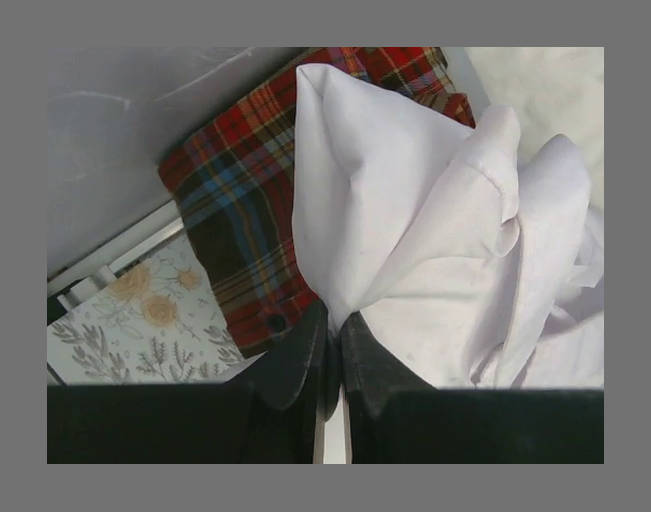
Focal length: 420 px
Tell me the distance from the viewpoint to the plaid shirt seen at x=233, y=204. About 28 centimetres.
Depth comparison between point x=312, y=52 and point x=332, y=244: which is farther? Point x=312, y=52.
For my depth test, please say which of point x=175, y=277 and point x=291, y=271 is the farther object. Point x=175, y=277.
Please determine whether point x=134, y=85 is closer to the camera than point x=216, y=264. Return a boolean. True
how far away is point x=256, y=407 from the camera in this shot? About 4 centimetres.
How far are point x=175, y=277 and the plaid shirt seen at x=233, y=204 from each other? About 12 centimetres.
